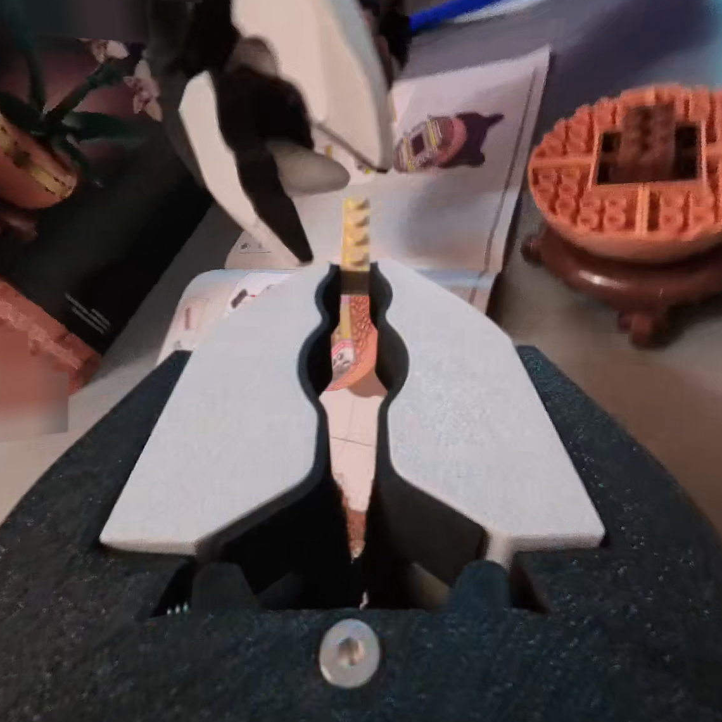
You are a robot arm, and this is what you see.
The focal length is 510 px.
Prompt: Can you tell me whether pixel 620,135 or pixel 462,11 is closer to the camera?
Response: Pixel 620,135

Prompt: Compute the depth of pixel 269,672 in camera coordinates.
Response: 5.2 centimeters

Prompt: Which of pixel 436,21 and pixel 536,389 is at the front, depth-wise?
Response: Pixel 536,389

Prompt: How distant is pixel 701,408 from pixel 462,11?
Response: 37.0 centimeters

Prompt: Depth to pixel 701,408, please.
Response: 18.0 centimeters

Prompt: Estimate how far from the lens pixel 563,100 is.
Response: 29.5 centimeters

